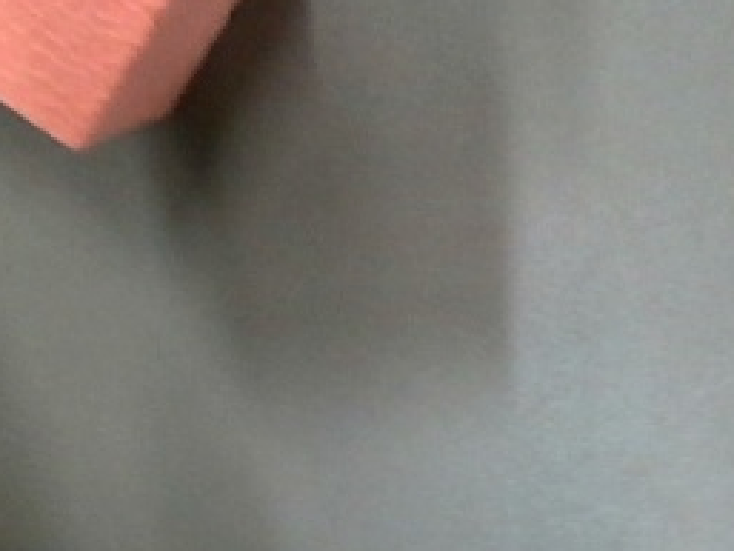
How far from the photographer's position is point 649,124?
249 millimetres

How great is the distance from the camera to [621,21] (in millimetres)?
244

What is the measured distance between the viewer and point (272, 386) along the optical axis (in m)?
0.274

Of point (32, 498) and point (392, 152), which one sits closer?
point (392, 152)

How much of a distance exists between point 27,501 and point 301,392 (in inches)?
3.06

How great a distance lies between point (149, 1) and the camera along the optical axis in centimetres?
19.2

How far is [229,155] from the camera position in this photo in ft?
0.852

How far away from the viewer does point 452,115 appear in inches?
9.95

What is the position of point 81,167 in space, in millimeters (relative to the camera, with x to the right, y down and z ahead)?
(-63, -23, 264)

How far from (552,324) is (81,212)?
0.367ft

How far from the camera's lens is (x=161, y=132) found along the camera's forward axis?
26.0 centimetres

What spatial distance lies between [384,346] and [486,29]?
0.076 metres

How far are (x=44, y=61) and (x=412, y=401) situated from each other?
0.119 meters

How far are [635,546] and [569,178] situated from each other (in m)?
0.098

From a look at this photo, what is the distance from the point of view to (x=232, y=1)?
24.3cm

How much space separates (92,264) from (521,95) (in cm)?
10.6

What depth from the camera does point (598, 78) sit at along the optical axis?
24.8 cm

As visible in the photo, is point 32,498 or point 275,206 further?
point 32,498

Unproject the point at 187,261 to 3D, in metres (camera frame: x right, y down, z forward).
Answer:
(-0.041, -0.002, 0.267)

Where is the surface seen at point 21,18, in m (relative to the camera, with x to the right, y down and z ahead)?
(-0.055, -0.041, 0.194)
